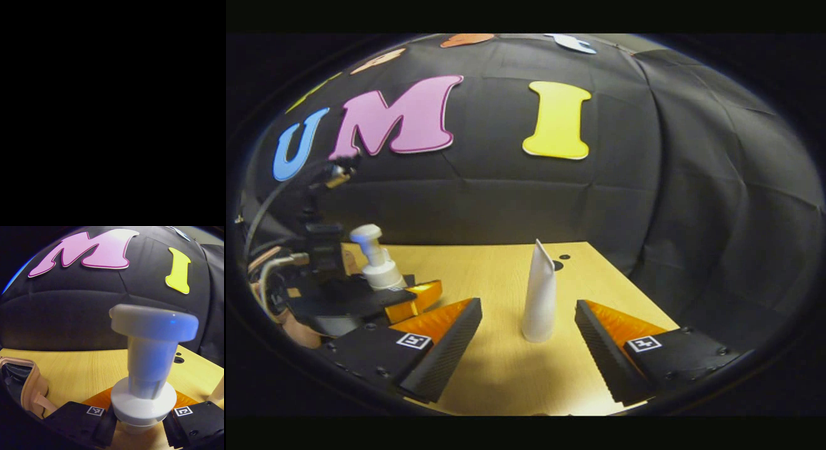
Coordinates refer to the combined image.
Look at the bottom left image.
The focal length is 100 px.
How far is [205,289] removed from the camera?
11.75 inches

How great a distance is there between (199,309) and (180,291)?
18.0cm

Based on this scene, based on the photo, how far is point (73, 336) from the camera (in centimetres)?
33.5

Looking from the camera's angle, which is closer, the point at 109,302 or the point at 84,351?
the point at 109,302

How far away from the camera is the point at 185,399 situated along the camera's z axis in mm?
64

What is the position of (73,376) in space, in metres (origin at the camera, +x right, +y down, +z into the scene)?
(-0.111, 0.113, 0.237)

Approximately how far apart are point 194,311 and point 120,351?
1.359 feet

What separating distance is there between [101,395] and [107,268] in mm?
343

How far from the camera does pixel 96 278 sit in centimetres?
25.0

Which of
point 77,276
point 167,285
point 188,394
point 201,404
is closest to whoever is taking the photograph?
point 201,404

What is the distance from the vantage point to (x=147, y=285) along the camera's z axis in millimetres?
278

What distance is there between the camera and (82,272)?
0.762 feet

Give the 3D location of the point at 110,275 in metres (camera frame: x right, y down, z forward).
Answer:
(-0.022, -0.215, 0.251)

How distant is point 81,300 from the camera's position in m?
0.275

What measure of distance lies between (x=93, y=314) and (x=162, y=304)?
0.245 meters

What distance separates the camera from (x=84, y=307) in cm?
28.6

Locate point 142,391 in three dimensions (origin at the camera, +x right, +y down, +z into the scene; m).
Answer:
(0.021, 0.047, 0.064)

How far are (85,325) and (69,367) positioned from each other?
15.5cm

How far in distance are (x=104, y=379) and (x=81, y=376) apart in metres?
0.064

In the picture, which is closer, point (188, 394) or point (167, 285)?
point (188, 394)

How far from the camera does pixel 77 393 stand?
0.588 feet

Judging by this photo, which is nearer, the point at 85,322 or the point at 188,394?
the point at 188,394

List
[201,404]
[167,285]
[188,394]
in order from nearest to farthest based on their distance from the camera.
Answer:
[201,404] → [188,394] → [167,285]
